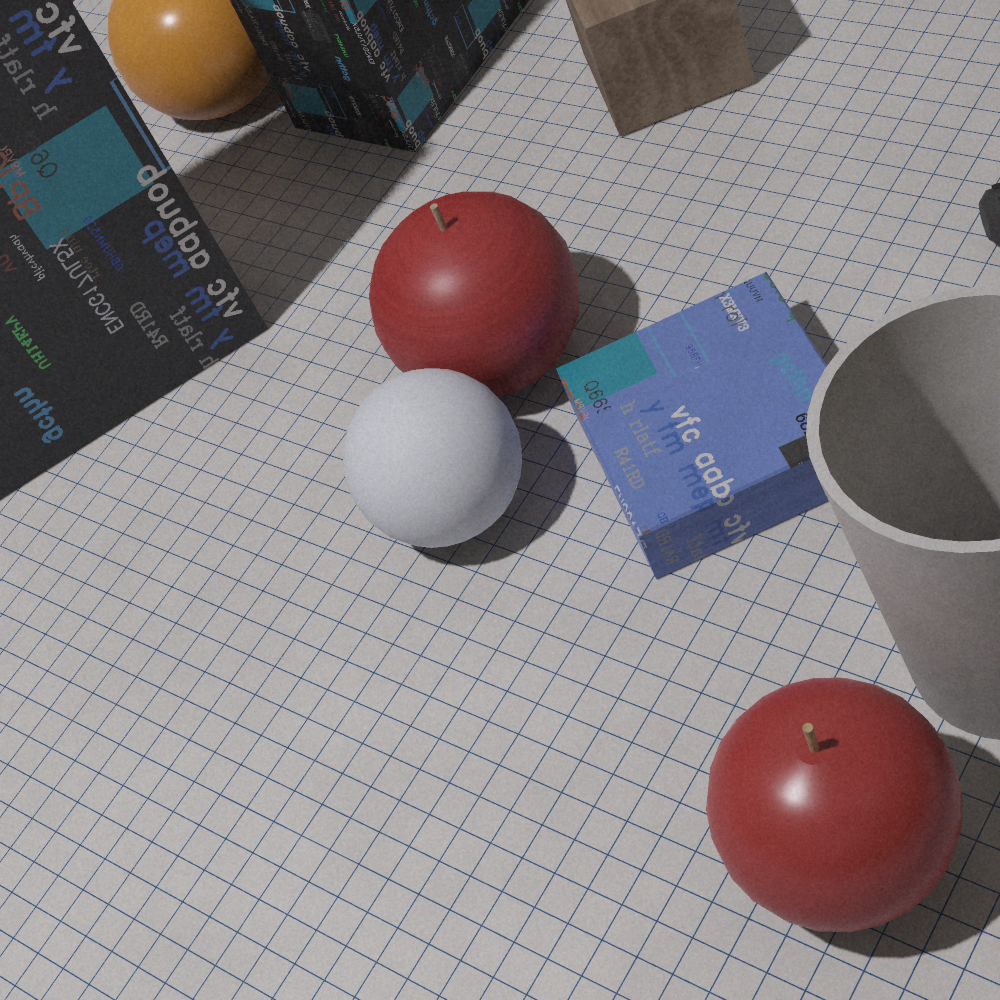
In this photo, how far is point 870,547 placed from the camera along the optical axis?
40.9 cm

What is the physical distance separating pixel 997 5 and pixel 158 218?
1.031 ft

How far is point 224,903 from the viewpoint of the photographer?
0.518 meters

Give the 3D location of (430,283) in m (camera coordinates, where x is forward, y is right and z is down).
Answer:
(0.559, -0.022, -0.069)

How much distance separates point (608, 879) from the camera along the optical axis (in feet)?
1.593

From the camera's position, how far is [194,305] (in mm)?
636

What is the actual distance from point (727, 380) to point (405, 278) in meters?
0.108

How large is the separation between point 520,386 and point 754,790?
0.198 meters

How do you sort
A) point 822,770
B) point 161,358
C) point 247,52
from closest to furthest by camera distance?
point 822,770, point 161,358, point 247,52

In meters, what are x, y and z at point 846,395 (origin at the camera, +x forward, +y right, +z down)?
(0.434, 0.085, -0.026)

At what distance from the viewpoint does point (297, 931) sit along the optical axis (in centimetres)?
50.5

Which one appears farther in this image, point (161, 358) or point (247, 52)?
point (247, 52)

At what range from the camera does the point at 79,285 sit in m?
0.607

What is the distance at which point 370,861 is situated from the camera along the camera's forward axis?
511 mm

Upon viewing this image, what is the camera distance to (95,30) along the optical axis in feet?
2.678

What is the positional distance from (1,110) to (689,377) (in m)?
0.232
